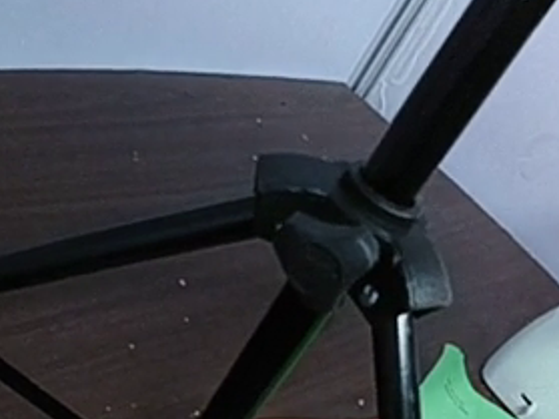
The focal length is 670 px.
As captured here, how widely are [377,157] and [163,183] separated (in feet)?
1.269

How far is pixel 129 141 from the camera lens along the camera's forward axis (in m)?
0.585

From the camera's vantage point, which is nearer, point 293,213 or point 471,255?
point 293,213

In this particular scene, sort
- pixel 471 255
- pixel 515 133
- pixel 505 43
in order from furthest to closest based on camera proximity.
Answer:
pixel 515 133 → pixel 471 255 → pixel 505 43

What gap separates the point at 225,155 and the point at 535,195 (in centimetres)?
45.6

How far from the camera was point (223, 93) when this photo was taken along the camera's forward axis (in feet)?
2.476

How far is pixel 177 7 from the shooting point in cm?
69.3

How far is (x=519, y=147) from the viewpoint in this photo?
0.879 m

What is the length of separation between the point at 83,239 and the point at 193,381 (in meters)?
0.222

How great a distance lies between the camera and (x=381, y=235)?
18.3 centimetres

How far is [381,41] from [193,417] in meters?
0.732

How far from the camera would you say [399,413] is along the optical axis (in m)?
0.189

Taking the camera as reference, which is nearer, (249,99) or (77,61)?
(77,61)

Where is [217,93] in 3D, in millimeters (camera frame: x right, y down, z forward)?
(-69, -130, 748)

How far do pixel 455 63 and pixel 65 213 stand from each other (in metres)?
0.361

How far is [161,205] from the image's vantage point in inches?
20.88

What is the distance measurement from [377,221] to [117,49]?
1.814 ft

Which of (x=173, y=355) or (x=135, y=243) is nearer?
(x=135, y=243)

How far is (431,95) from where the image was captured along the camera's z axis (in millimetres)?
177

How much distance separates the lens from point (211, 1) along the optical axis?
72.0 centimetres

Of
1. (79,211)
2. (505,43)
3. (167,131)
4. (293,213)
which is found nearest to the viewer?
(505,43)

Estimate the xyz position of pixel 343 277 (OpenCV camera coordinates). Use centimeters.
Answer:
(1.6, 1.7, 17.1)

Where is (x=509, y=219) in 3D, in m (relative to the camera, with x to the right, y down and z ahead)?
(0.317, 0.010, 0.893)
